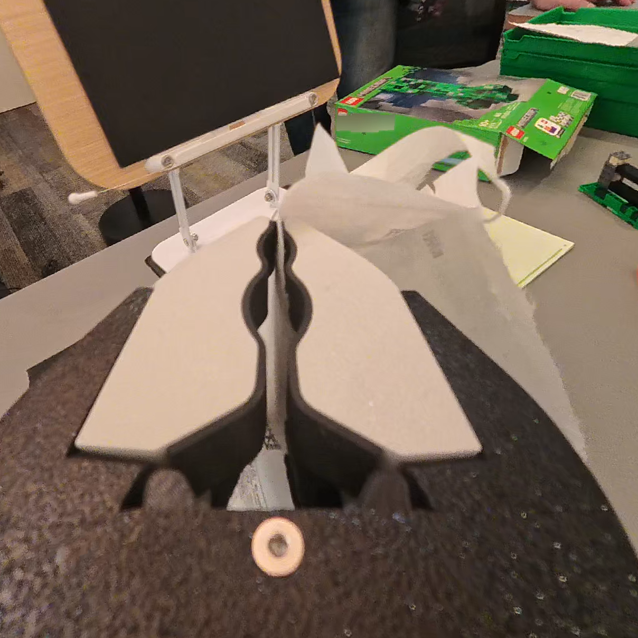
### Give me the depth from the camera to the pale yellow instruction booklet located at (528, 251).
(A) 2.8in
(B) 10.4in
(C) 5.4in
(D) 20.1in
(D) 20.1in

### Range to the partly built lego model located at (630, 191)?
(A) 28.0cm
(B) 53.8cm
(B) 53.8cm

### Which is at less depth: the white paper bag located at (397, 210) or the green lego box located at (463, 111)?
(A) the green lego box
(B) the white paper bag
(B) the white paper bag

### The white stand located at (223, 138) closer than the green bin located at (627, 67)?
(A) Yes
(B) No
(A) Yes

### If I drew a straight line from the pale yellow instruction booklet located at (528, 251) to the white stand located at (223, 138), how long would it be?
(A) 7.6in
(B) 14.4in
(B) 14.4in

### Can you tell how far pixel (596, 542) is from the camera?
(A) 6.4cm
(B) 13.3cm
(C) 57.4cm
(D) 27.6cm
(A) 6.4cm

